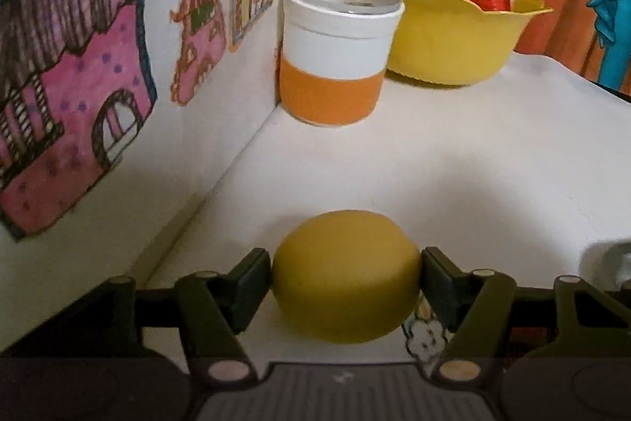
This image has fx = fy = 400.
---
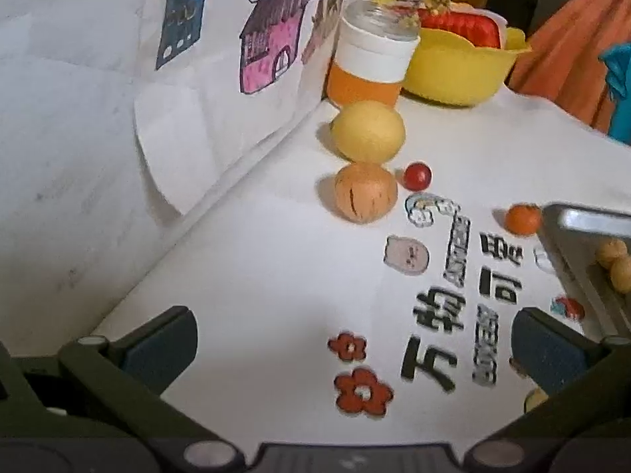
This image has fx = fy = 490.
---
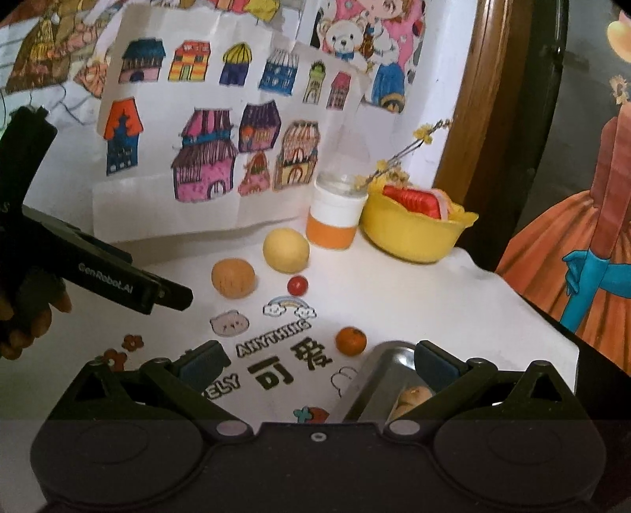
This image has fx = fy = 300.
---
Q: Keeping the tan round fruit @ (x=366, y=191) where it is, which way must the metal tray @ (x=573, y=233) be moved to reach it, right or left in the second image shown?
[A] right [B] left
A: B
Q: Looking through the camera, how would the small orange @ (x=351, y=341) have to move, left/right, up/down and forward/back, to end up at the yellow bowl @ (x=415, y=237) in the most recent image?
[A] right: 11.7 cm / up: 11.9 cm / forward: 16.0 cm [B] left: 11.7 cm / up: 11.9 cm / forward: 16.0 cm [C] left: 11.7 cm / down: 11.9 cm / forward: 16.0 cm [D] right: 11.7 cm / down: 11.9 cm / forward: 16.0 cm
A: A
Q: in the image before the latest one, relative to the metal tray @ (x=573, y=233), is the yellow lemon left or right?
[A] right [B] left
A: B
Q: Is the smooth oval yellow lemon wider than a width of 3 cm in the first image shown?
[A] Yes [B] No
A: A
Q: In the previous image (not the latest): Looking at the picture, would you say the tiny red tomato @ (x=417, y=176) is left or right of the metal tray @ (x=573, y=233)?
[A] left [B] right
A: A
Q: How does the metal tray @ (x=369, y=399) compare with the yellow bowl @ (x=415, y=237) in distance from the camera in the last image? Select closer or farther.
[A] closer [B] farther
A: A
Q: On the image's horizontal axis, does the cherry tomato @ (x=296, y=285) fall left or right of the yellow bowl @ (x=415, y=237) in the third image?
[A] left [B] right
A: A
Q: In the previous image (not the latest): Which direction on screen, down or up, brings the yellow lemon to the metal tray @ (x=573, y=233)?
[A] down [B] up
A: A
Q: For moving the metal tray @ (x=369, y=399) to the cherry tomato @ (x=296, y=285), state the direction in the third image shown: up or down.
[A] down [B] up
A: B
